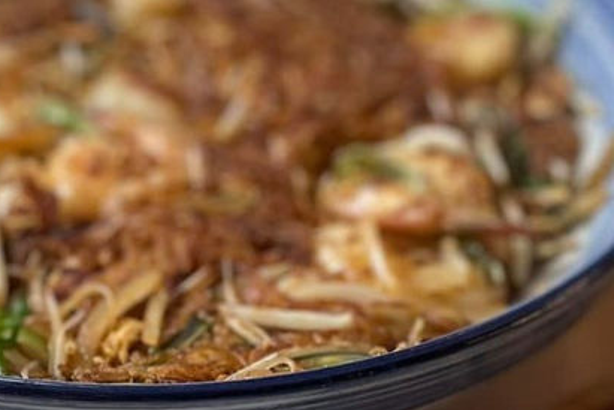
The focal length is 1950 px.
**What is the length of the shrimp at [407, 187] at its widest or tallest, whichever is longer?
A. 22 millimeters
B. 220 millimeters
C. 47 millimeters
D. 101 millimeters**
C. 47 millimeters

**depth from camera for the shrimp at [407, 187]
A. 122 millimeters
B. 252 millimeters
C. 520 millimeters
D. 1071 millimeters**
C. 520 millimeters

